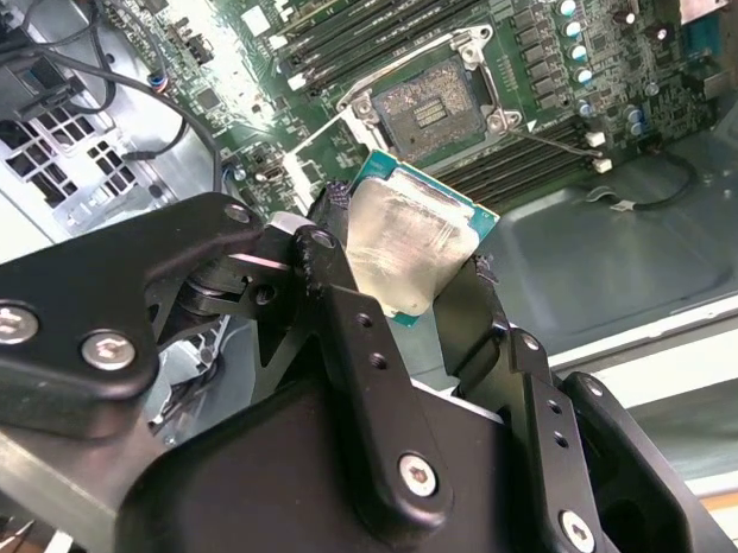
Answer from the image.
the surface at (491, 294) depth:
13.8 centimeters.
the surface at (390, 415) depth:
6.9 centimeters.
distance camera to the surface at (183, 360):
32.4 centimeters.
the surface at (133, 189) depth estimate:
33.1 centimeters.
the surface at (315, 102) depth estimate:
29.8 centimeters.
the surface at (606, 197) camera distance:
30.7 centimeters.
